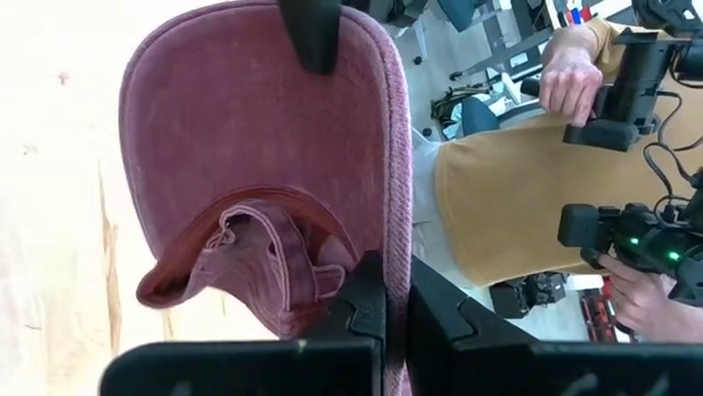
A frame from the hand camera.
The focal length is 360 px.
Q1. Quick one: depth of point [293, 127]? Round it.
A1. I'd estimate 15 centimetres.

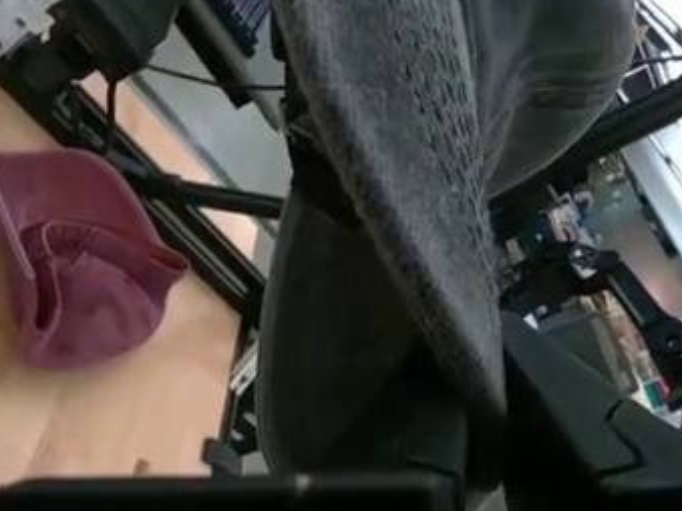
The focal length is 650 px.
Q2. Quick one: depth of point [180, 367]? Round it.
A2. I'd estimate 71 centimetres.

